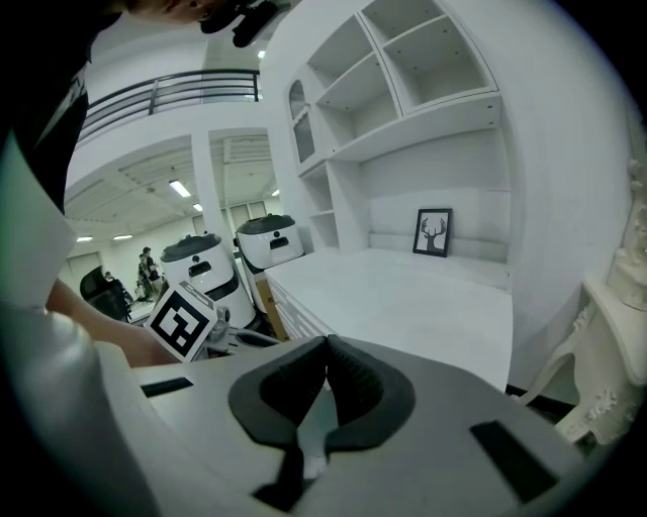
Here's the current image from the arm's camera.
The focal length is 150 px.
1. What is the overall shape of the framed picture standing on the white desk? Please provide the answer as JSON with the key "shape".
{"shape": "rectangle"}
2. Estimate the distance between the camera and pixel (275, 319). Tell me briefly.
Close to 116.3 cm.
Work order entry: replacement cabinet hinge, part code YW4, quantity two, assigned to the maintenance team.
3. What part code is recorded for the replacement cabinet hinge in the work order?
The part code recorded for the replacement cabinet hinge is YW4.
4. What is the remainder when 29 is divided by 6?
The remainder when 29 is divided by 6 is 5.
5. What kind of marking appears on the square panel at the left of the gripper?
The panel bears a black-and-white, blocky square pattern resembling a fiducial marker.
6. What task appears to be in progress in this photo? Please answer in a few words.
Operating a gripper near a desk
